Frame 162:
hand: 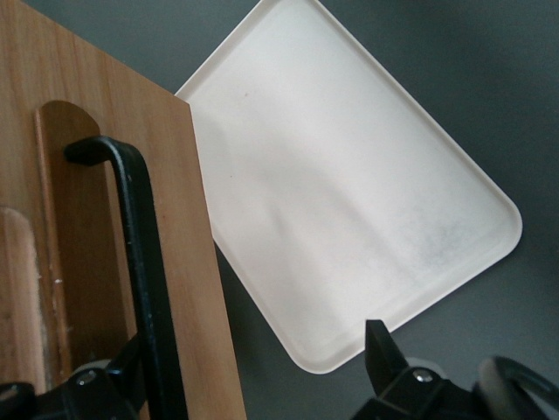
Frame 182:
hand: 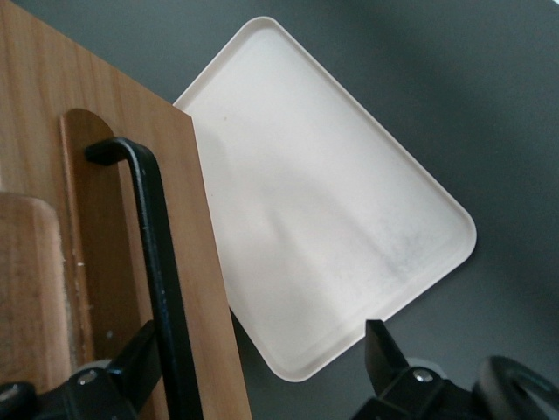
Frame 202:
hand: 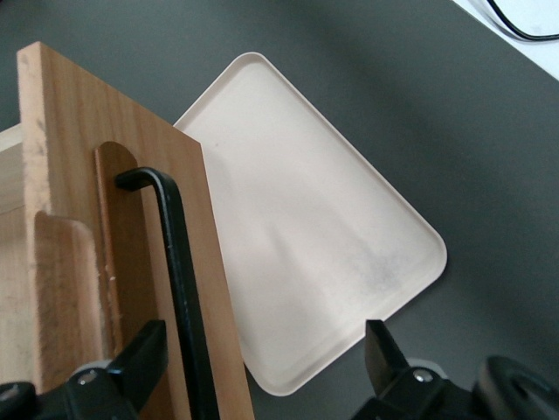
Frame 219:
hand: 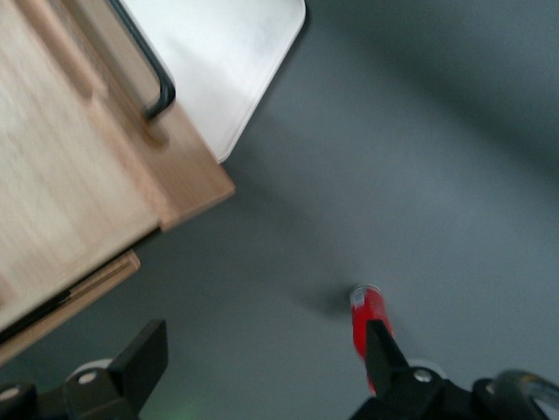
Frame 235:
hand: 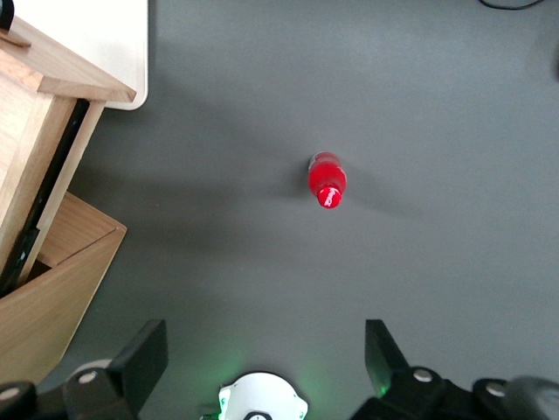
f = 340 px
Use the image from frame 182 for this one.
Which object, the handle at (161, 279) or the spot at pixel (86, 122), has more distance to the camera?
spot at pixel (86, 122)
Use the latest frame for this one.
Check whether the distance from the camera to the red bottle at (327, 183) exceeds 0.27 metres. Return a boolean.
True
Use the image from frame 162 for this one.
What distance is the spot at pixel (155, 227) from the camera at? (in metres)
0.134
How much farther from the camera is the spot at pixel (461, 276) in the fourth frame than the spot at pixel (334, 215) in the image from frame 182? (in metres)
0.130
